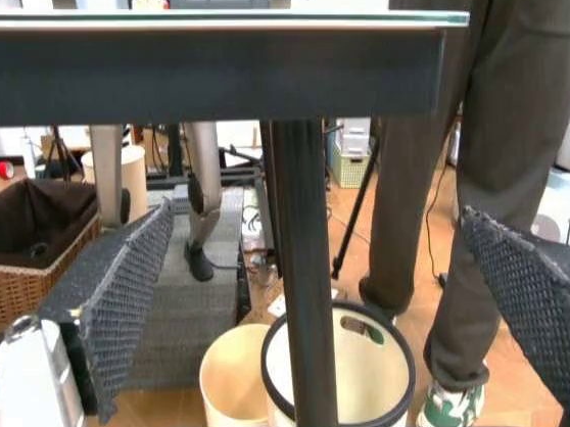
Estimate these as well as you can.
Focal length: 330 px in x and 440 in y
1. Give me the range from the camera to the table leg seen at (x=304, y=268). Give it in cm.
~30.4 cm
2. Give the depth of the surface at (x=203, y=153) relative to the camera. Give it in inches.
~38.7 in
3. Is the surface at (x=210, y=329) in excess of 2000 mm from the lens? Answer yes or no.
no
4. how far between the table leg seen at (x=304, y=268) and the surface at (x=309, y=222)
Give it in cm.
~3.4 cm
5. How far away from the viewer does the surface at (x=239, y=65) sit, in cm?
~19.0 cm
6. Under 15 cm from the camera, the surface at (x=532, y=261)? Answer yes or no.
yes
